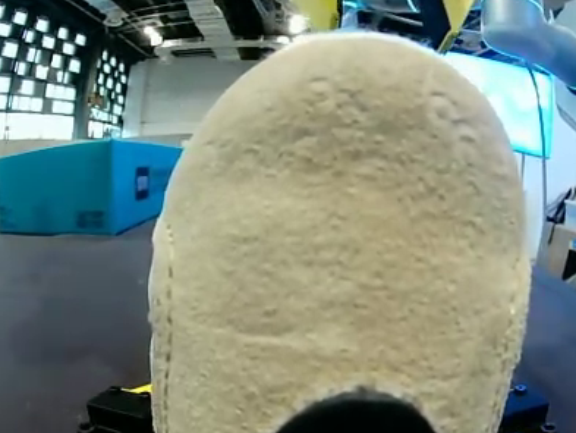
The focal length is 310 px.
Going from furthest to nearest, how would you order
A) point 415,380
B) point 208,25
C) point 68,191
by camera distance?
point 208,25 → point 68,191 → point 415,380

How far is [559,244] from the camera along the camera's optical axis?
1997mm

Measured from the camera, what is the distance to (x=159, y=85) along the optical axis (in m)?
6.074

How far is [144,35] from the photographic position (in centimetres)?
513.8

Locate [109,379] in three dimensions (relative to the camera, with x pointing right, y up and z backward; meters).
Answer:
(-0.095, -0.079, -0.124)

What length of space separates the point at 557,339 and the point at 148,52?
25.241 ft

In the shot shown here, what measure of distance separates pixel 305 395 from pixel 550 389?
18.0cm

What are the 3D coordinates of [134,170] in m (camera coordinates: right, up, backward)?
(-0.250, 0.080, -0.459)

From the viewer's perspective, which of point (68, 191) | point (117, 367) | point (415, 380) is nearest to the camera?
point (415, 380)

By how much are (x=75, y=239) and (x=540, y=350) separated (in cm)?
53.8

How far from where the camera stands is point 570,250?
1766 millimetres

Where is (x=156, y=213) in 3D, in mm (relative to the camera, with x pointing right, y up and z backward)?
(-254, 11, -561)

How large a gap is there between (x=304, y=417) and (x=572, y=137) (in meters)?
3.470

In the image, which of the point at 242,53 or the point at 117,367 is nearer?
the point at 117,367

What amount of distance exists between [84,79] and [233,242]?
672.0 centimetres

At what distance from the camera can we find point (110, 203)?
15.57 inches

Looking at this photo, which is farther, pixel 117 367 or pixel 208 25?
pixel 208 25

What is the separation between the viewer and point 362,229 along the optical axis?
0.136ft

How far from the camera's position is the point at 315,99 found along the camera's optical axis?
0.044 m

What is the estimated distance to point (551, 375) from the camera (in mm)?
122

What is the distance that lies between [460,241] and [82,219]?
487 mm

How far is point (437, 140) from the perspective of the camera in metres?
0.042

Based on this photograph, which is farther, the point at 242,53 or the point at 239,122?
the point at 242,53
